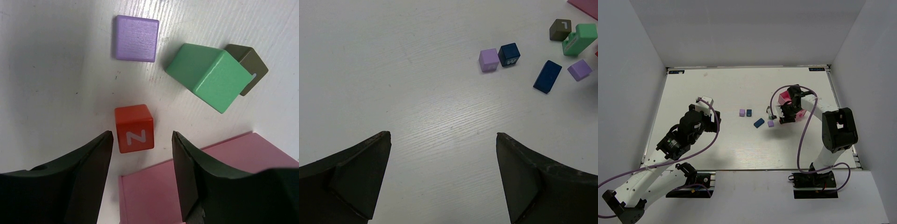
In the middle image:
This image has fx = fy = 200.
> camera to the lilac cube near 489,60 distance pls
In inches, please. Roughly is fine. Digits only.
15
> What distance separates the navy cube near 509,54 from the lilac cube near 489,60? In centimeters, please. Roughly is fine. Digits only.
4
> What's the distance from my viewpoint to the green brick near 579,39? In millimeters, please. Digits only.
358
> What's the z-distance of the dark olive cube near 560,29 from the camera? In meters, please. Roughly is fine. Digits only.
0.39
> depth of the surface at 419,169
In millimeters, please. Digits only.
354
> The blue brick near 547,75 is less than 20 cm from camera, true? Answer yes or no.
No.
